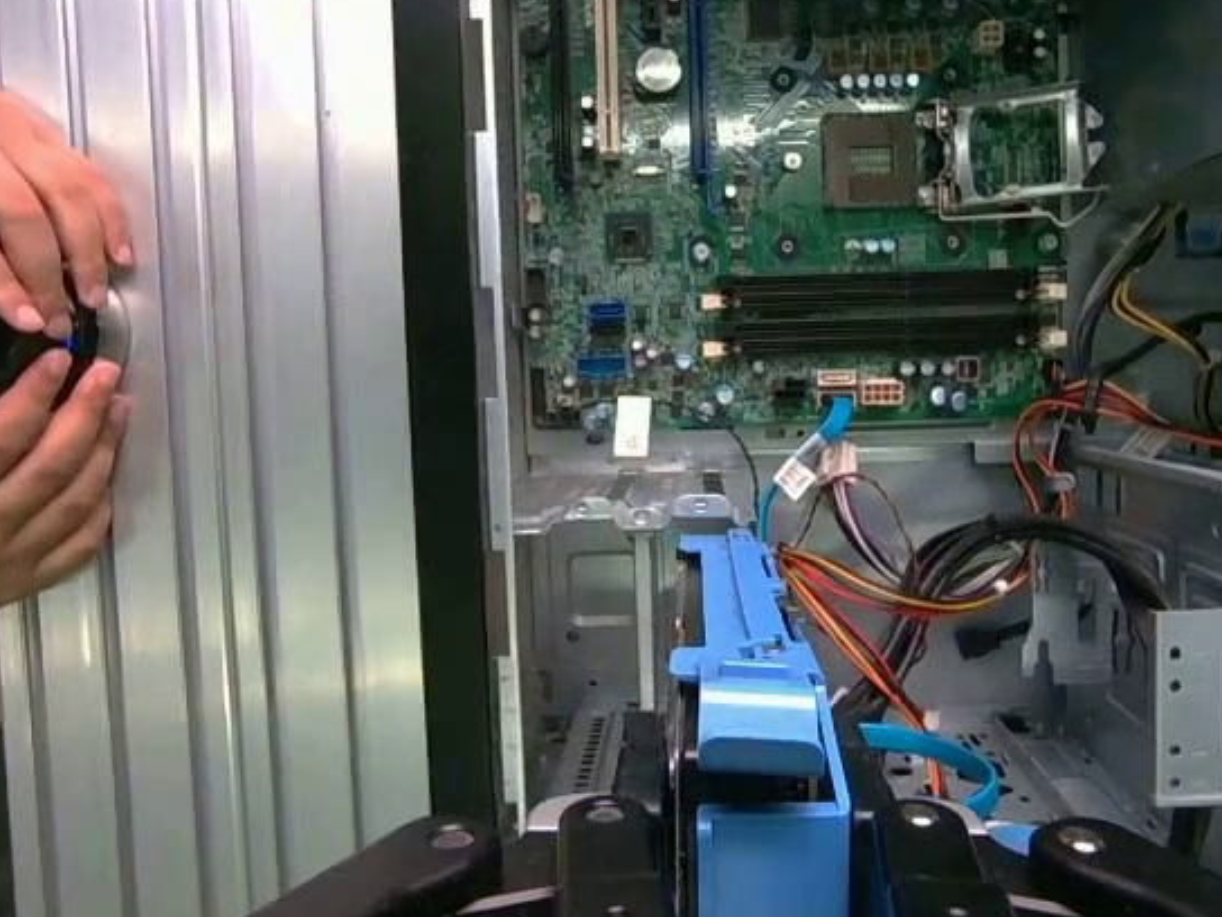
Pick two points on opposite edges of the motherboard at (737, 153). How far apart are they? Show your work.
Actual span ≈ 24.1 cm
Edges: (522, 153), (1063, 153)
Span in pixels = 1063 − 522 = 541 px
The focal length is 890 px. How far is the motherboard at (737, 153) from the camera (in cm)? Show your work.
Distance from the camera = focal length × actual span / span in pixels = 890 × 24.1 / 541 = 39.6 cm
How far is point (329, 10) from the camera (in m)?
0.416
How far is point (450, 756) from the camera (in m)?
0.256
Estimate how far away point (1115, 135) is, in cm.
36.3
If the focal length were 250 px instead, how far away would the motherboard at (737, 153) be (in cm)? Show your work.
Distance from the camera = focal length × actual span / span in pixels = 250 × 24.1 / 541 = 11.1 cm
